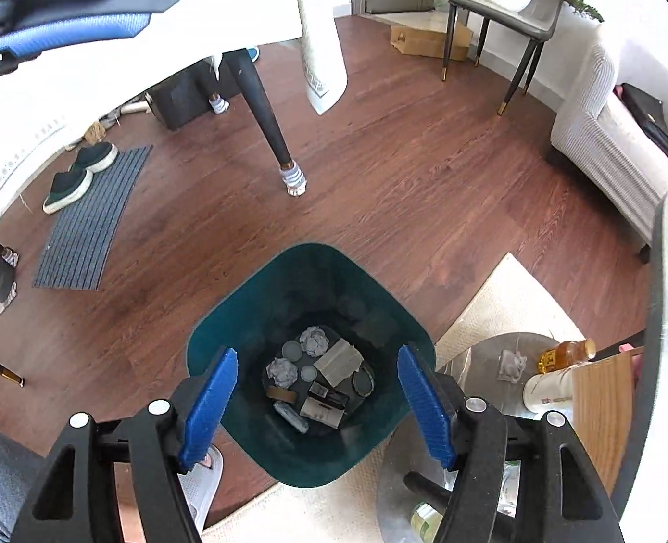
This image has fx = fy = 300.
1. Camera-to-green bin seen at (312,426) range, in mm? Answer in JSON.
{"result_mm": 493}
2. Camera-to-pixel (206,414) range, in mm? Answer in JSON.
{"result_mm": 77}
3. Camera-to-pixel (297,284) range, in mm? Answer in JSON.
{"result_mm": 411}
4. Camera-to-pixel (191,97) range, in mm? Answer in JSON.
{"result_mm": 812}
5. Camera-to-pixel (325,364) range, in mm? Answer in JSON.
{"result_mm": 514}
6. Camera-to-pixel (521,138) range, in mm? Answer in JSON.
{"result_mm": 884}
7. Who's closer to the camera, pixel (89,146) or pixel (440,504)? Answer in JSON.
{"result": "pixel (440,504)"}
8. Could you work out the distance between pixel (191,97) and the green bin seen at (312,426), in mm? Answer in JSON.
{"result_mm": 1052}
